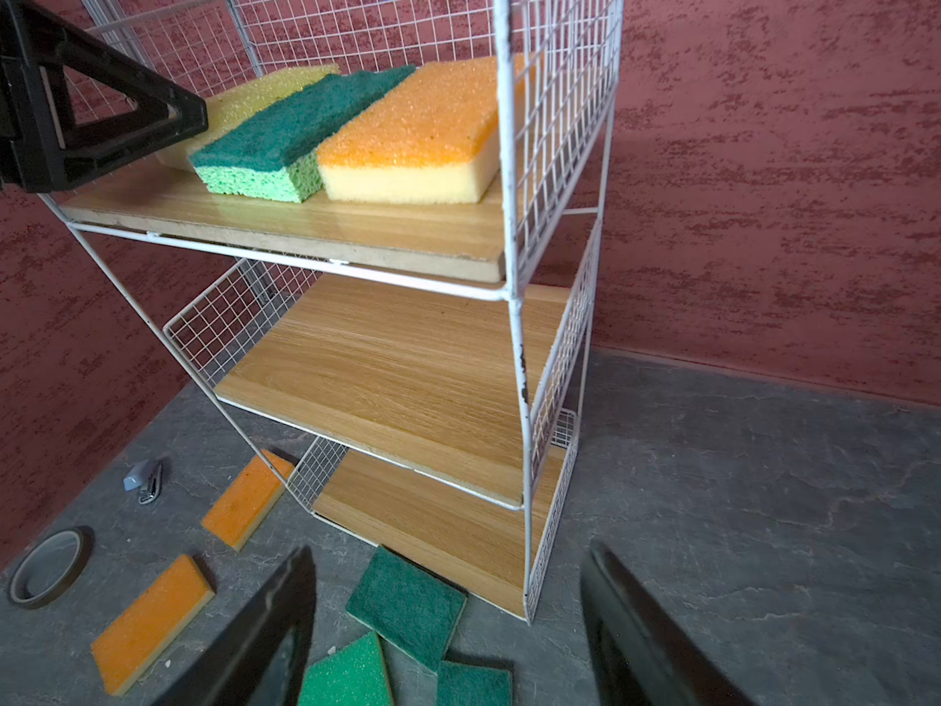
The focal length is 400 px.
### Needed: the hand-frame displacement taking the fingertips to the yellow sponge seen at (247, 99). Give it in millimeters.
The move is 121 millimeters to the left, 104 millimeters up and 231 millimeters forward.

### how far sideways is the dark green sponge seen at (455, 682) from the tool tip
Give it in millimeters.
Just about 15 millimeters to the right.

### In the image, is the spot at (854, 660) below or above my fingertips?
In the image, the spot at (854, 660) is below the fingertips.

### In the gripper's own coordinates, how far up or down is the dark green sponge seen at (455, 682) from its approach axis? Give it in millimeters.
344 millimeters down in the wrist view.

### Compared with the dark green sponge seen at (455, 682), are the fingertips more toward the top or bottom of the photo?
The fingertips are nearer the top of the photo than the dark green sponge seen at (455, 682).

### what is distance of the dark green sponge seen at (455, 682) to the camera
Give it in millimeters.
The camera is 370 millimeters from the dark green sponge seen at (455, 682).

